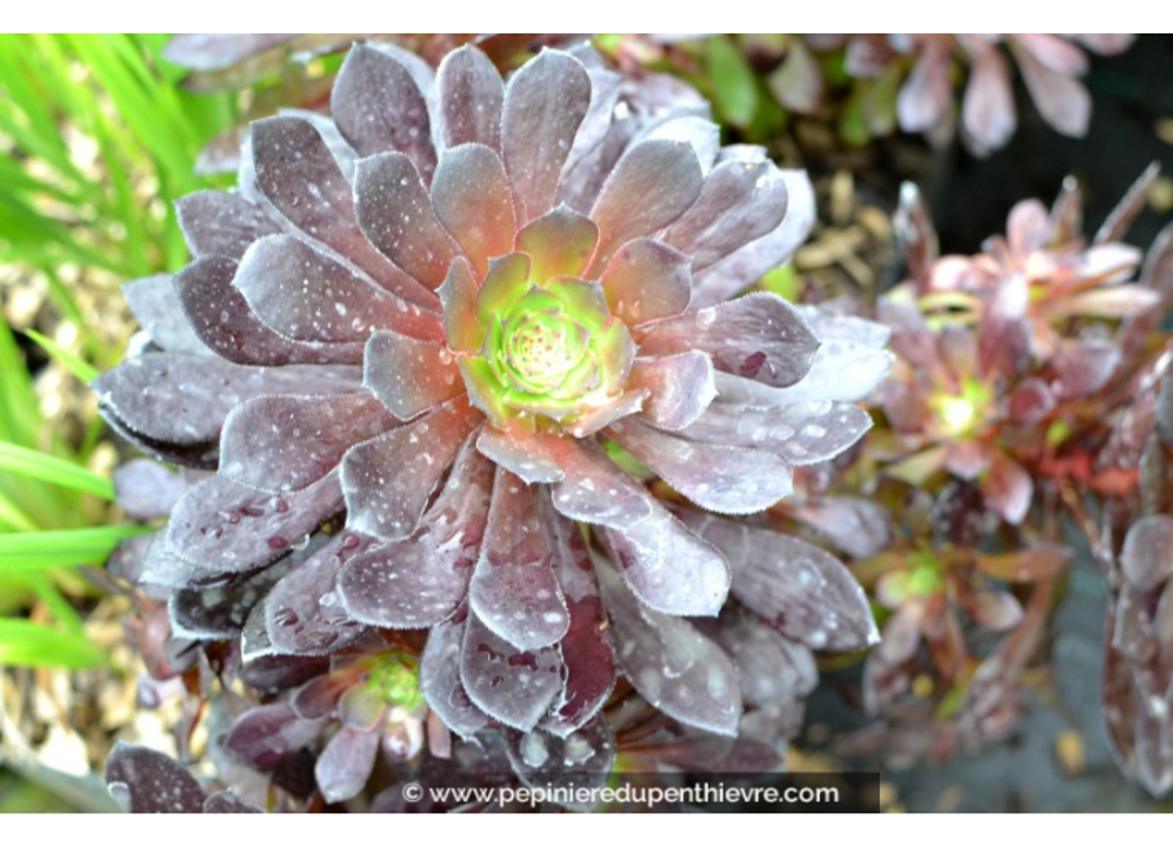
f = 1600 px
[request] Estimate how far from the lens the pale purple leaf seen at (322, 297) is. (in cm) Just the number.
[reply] 32.8
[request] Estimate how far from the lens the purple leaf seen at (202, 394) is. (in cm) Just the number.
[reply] 35.5
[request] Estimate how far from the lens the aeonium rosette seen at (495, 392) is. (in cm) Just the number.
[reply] 35.1
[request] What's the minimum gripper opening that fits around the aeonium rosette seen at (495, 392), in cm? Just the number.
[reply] 17.4
